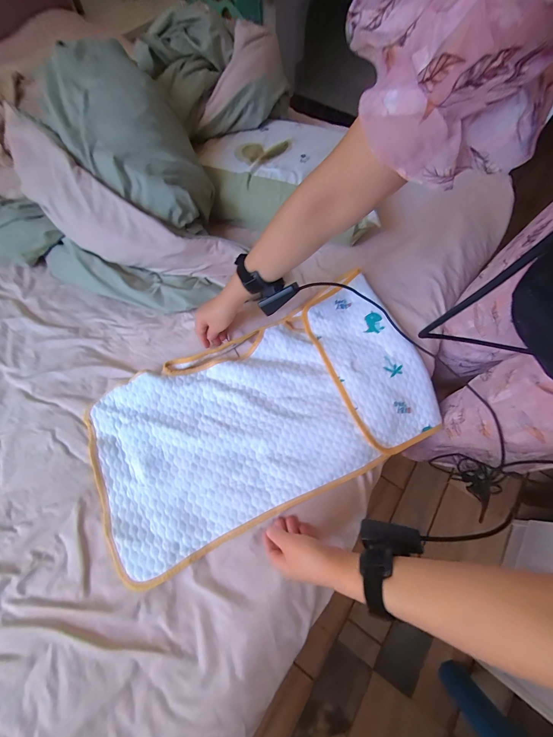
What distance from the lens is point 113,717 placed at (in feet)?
1.181

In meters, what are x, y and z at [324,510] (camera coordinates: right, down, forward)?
(0.082, 0.239, 0.475)

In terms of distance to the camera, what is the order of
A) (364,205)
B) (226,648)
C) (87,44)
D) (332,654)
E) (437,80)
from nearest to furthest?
(437,80) < (364,205) < (226,648) < (87,44) < (332,654)

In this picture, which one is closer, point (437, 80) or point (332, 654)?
point (437, 80)

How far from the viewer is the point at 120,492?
0.475m

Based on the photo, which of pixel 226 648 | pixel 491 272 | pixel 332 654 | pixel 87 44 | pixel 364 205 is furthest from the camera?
pixel 332 654

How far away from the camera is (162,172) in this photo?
574 mm

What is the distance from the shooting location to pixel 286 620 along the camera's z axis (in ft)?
1.361

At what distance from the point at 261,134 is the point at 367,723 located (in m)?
1.591

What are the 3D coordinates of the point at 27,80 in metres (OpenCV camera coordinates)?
(-0.911, -1.058, 1.037)

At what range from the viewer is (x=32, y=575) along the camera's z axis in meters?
0.426

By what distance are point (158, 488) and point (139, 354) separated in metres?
0.276

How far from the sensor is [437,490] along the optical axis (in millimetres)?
998

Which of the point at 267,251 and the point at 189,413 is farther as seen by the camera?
the point at 189,413

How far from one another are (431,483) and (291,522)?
777 millimetres

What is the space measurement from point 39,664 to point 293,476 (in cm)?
42.5

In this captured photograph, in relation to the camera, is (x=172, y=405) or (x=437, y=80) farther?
(x=172, y=405)

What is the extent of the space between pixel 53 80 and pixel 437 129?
0.827m

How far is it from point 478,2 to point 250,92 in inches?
28.94

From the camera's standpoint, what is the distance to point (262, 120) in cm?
73.2

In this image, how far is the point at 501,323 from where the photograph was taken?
48.2 cm

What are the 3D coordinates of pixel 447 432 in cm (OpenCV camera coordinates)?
(34.5, 13.0, 57.0)

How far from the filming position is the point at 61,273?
0.666 meters
